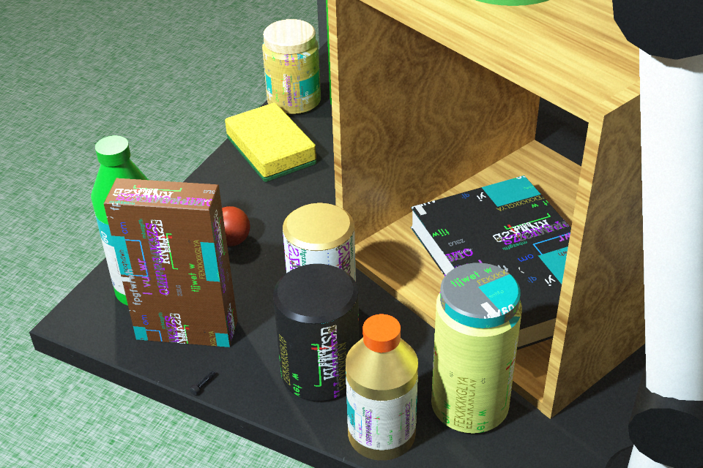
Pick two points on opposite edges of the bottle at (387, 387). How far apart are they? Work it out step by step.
Physical size ≈ 5.8 cm
Edge pixels: (346, 387), (417, 387)
Size in the image = 417 - 346 = 71 px
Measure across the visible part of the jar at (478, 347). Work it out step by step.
Physical size ≈ 6.7 cm
Edge pixels: (434, 344), (516, 351)
Size in the image = √((516 - 434)² + (351 - 344)²) = 82 px
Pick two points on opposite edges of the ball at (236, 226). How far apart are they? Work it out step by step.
Physical size ≈ 3.9 cm
Edge pixels: (234, 207), (239, 243)
Size in the image = √((239 - 234)² + (243 - 207)²) = 36 px
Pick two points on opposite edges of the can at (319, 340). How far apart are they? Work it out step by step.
Physical size ≈ 12.5 cm
Edge pixels: (312, 264), (326, 400)
Size in the image = √((326 - 312)² + (400 - 264)²) = 137 px
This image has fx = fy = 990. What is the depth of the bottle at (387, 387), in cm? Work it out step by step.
Distance from the camera = focal length · physical size / size in the image = 990 · 5.8 / 71 = 80.9 cm
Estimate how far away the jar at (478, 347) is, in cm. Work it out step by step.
Distance from the camera = focal length · physical size / size in the image = 990 · 6.7 / 82 = 80.9 cm
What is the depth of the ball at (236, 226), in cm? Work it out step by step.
Distance from the camera = focal length · physical size / size in the image = 990 · 3.9 / 36 = 107.2 cm
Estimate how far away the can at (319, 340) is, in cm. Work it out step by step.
Distance from the camera = focal length · physical size / size in the image = 990 · 12.5 / 137 = 90.3 cm
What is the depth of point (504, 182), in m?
1.076
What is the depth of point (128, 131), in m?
2.658
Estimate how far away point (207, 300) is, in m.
0.914
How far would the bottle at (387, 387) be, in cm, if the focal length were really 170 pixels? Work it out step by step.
Distance from the camera = focal length · physical size / size in the image = 170 · 5.8 / 71 = 13.9 cm
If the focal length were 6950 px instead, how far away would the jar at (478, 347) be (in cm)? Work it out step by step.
Distance from the camera = focal length · physical size / size in the image = 6950 · 6.7 / 82 = 567.9 cm
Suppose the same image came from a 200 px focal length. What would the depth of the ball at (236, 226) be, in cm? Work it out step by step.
Distance from the camera = focal length · physical size / size in the image = 200 · 3.9 / 36 = 21.7 cm
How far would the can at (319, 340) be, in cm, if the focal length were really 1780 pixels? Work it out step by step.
Distance from the camera = focal length · physical size / size in the image = 1780 · 12.5 / 137 = 162.4 cm
